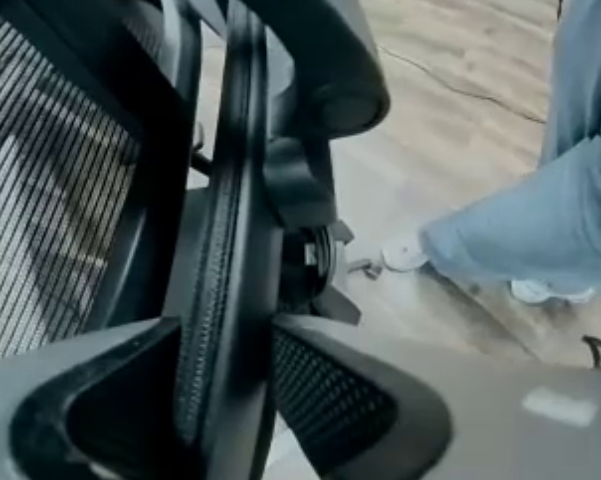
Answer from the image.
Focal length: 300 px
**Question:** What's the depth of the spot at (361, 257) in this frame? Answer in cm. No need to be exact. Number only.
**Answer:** 107

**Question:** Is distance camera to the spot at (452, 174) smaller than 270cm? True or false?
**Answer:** true

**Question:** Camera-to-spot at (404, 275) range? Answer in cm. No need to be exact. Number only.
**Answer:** 102

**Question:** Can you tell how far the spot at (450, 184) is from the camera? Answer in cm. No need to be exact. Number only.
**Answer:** 106

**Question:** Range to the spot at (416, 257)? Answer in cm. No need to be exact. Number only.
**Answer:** 102

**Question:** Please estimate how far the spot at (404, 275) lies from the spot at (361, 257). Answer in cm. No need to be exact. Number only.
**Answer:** 15

